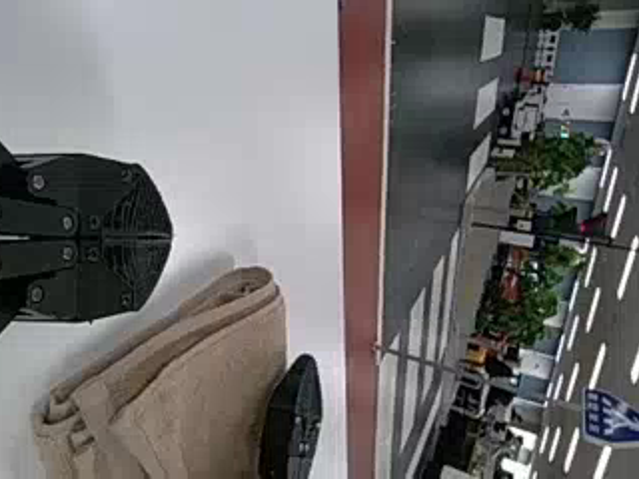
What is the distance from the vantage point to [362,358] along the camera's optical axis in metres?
3.574

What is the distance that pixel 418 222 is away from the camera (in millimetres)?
4391

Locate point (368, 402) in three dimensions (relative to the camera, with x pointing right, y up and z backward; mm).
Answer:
(438, -1464, -3894)

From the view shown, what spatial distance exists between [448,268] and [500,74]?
12.747 ft

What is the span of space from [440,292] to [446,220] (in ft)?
3.453

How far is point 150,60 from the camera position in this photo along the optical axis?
0.906 feet

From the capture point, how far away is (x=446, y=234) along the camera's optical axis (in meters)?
5.780

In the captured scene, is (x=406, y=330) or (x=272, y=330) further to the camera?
(x=406, y=330)

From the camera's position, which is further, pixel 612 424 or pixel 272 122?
pixel 612 424

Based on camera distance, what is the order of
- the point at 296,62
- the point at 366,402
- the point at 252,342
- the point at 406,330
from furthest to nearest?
the point at 406,330 → the point at 366,402 → the point at 296,62 → the point at 252,342

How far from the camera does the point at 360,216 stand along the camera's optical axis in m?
3.048

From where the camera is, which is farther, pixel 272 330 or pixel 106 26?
pixel 272 330

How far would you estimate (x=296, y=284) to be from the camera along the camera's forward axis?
0.499m

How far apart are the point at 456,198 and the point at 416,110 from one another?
8.403 feet

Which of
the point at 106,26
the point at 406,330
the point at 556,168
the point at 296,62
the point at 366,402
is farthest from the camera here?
the point at 556,168

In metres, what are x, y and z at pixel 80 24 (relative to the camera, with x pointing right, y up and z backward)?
(-0.135, 0.122, -0.241)

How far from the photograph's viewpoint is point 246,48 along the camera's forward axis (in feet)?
1.149

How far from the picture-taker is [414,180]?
13.263 ft

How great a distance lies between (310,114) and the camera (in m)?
0.453

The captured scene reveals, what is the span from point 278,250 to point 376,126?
271.8 cm

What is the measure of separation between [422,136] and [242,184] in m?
3.852

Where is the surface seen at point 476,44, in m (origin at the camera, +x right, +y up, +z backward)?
(1.963, 2.444, -5.408)

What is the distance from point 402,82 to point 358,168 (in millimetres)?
893
